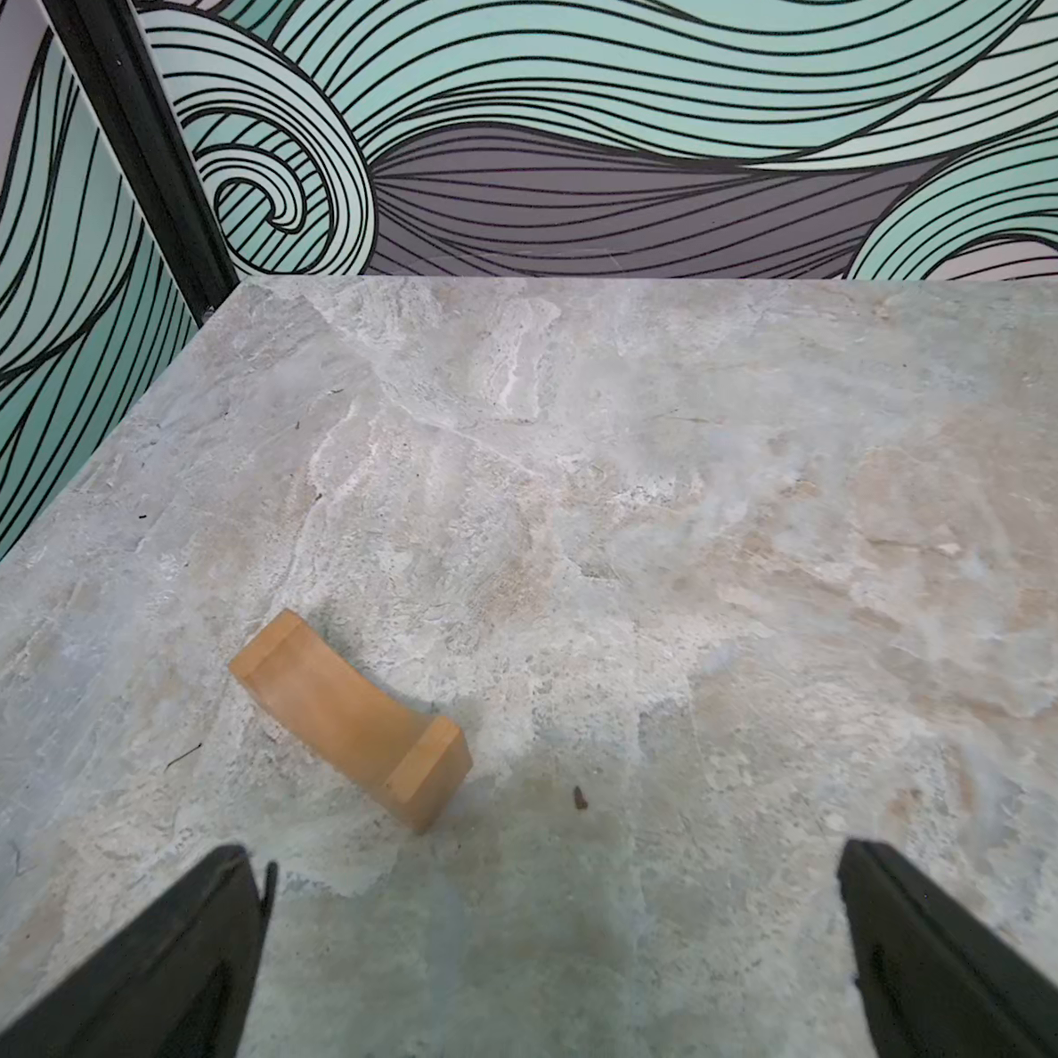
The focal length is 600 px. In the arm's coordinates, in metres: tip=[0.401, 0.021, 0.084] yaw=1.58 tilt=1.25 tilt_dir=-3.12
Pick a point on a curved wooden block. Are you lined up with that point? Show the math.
Curved wooden block: at (347, 729)
Going straight down, the gripper lands at: (565, 981)
Gap right in the image ≈ -0.065 m
Gap up in the image ≈ 0.059 m
Image right, in the arm's axes = (cos(yaw), sin(yaw)) = (cos(1.58), sin(1.58)) = (-0.009, 1.000)
Image up, in the arm's axes = (-sin(yaw), cos(yaw)) = (-1.000, -0.009)
Move = gap right × image right + gap up × image up = -0.065 × (-0.009, 1.000) + 0.059 × (-1.000, -0.009) = (-0.058, -0.066) m
Target = tip + move = (0.401, 0.021) + (-0.058, -0.066) = (0.343, -0.045) m
Distance to move = √((-0.058)² + (-0.066)²) = 0.088 m
Lined up (within 0.02 m)? 0.088 ≥ 0.02, so no
